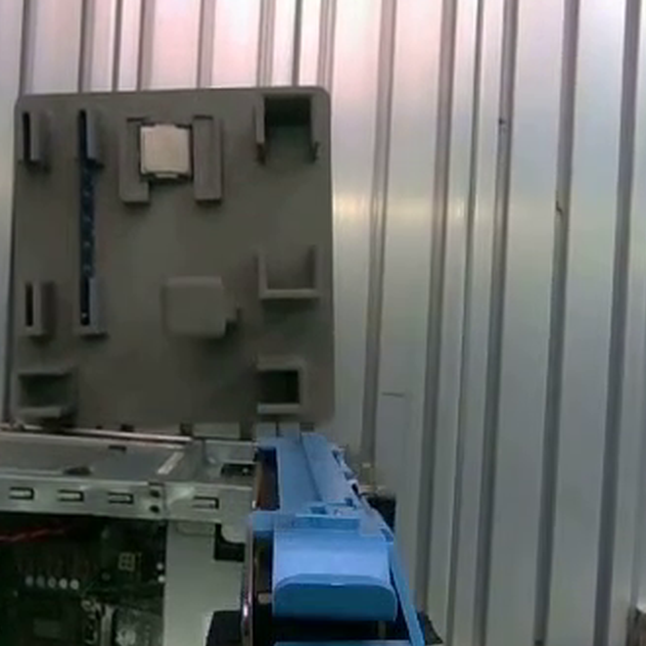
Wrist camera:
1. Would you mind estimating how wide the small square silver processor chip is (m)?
My estimate is 0.031 meters.
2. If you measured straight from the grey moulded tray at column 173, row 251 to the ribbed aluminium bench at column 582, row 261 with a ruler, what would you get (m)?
Straight line: 0.268 meters.
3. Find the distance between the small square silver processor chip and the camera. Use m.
Somewhere near 0.497 meters.
